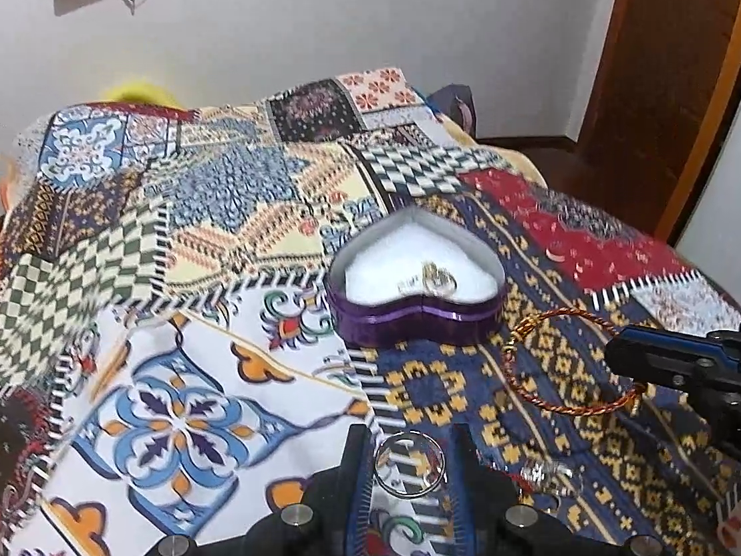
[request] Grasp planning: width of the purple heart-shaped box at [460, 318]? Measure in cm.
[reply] about 10.1 centimetres
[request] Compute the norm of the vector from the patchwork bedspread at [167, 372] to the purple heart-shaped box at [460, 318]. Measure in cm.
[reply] about 15.5 centimetres
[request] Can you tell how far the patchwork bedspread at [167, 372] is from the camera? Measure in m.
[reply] about 0.181 metres
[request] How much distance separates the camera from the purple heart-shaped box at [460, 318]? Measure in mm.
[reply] about 215 millimetres
